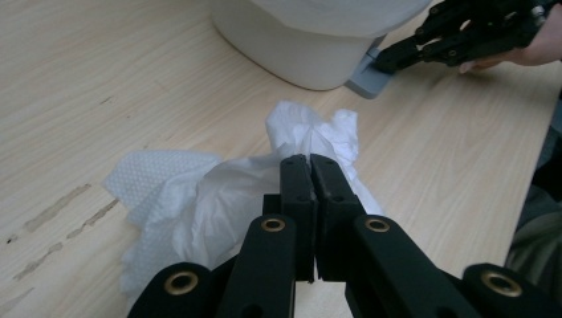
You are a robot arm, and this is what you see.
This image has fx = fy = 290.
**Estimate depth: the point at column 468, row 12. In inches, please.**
10.5 inches

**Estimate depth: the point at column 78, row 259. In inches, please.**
7.3 inches

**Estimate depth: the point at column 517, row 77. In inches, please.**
14.6 inches

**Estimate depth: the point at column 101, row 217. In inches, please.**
7.8 inches

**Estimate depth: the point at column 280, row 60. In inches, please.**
10.6 inches

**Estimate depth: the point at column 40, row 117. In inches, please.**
8.9 inches

